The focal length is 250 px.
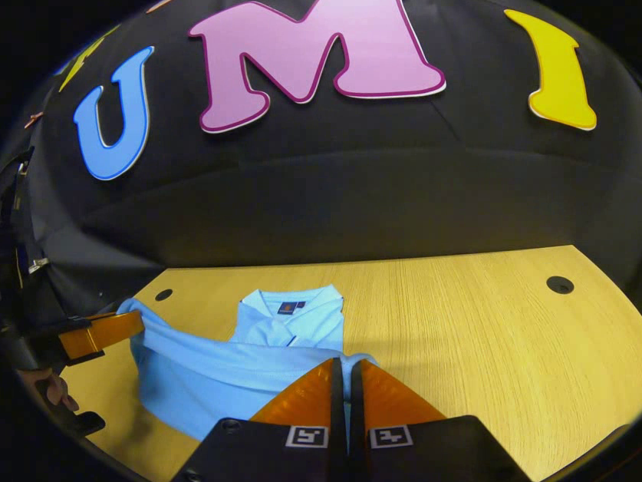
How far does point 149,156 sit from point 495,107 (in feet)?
1.911

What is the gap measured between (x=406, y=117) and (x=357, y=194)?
0.152 metres

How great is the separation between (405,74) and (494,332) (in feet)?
1.293

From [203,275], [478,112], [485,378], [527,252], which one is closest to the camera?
[485,378]

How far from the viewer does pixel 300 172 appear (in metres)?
0.360

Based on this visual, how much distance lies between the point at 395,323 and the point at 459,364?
11.1 centimetres

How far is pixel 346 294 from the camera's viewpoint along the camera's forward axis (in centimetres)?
38.7

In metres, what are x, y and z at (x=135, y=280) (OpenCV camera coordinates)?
(-0.574, 0.125, 0.585)

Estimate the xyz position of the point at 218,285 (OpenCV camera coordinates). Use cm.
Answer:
(-22.1, 10.3, 48.5)

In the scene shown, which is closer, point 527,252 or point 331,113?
point 331,113

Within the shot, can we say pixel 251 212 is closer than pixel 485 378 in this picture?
No

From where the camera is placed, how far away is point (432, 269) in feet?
1.308

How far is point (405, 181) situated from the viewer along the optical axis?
1.121 feet

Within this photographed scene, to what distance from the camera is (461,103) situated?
246mm

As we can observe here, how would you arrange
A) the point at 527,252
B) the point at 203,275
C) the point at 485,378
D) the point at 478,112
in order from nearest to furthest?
the point at 485,378, the point at 478,112, the point at 527,252, the point at 203,275

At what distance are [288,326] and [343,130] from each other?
324 mm

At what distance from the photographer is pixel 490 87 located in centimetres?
21.6

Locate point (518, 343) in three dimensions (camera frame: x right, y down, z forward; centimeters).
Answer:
(23.1, 13.6, 19.5)

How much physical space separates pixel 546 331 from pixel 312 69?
0.491 m

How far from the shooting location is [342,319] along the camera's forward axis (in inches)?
13.07

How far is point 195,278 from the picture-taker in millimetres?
530

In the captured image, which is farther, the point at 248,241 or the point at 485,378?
the point at 248,241

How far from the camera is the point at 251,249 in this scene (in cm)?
49.1
